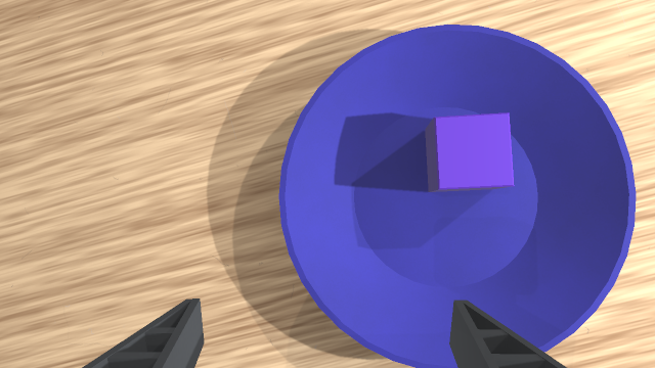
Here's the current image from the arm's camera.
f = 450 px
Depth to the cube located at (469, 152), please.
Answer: 198 millimetres
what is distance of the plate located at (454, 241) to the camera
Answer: 229 millimetres
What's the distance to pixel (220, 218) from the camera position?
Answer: 245 millimetres
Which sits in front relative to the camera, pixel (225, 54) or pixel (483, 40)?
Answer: pixel (483, 40)
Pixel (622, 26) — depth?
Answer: 231 millimetres
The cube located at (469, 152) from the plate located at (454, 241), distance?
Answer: 53 millimetres
